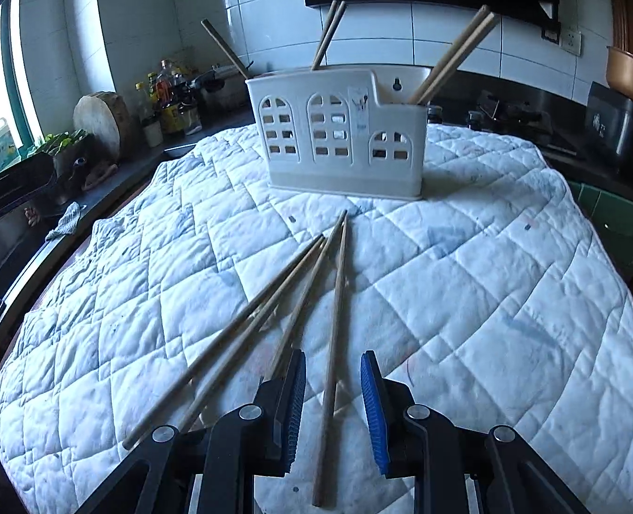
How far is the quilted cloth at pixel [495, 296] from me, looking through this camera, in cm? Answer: 19.2 cm
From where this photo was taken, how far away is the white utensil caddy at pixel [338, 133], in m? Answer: 0.278 m
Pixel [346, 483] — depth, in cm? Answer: 11.4 cm
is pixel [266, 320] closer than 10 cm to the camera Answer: Nope
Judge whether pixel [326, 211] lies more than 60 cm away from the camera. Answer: Nope
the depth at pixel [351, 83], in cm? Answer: 23.6 cm
